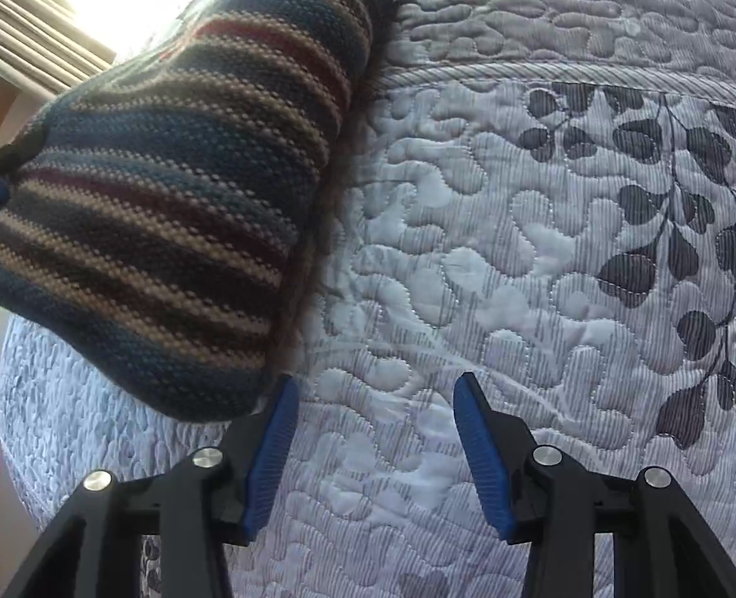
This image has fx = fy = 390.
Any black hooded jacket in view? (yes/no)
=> no
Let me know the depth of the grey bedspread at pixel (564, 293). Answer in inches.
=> 5.6 in
